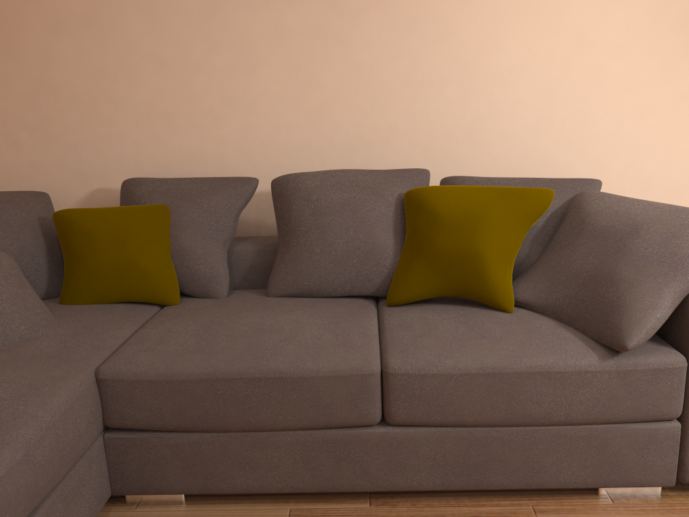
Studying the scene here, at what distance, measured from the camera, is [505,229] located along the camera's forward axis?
7.90 feet

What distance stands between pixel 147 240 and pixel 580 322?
190cm

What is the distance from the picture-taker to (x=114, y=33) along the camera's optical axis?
10.4 ft

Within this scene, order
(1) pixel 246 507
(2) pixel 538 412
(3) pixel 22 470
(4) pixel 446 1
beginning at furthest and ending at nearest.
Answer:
1. (4) pixel 446 1
2. (1) pixel 246 507
3. (2) pixel 538 412
4. (3) pixel 22 470

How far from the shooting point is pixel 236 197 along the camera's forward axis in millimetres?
2955

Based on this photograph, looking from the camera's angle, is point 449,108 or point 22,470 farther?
point 449,108

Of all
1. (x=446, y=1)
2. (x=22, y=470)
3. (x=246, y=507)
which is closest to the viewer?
(x=22, y=470)

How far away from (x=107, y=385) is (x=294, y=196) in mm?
1185

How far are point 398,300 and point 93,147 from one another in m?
1.97

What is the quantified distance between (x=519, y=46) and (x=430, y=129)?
62 centimetres

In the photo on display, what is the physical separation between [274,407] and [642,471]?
4.26 feet

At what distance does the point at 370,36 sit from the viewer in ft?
10.3

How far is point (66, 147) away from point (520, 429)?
278 cm

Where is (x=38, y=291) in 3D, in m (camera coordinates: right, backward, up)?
(-1.45, -2.82, -0.15)

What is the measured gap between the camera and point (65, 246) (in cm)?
279

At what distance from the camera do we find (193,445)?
2.11 meters

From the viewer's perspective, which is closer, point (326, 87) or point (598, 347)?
point (598, 347)

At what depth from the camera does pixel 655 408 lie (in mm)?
2018

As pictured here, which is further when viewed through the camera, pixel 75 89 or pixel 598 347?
pixel 75 89

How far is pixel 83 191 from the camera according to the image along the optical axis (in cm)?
339

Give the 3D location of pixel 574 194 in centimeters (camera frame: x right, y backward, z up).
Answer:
(100, -260, 28)

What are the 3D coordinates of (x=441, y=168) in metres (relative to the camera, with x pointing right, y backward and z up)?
(0.54, -3.29, 0.50)

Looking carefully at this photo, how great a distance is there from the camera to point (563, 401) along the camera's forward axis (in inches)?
79.4
